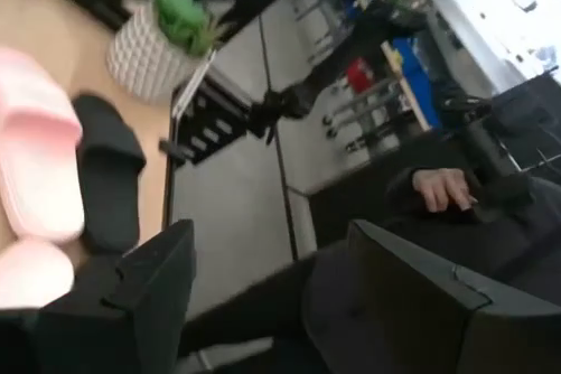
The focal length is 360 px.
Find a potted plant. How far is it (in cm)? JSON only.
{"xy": [165, 41], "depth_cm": 54.5}
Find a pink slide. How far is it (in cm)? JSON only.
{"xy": [30, 125], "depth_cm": 40.4}
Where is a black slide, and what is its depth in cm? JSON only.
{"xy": [110, 155], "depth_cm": 48.4}
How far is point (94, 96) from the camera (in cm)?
52.6
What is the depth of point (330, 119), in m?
3.154
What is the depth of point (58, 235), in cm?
37.4
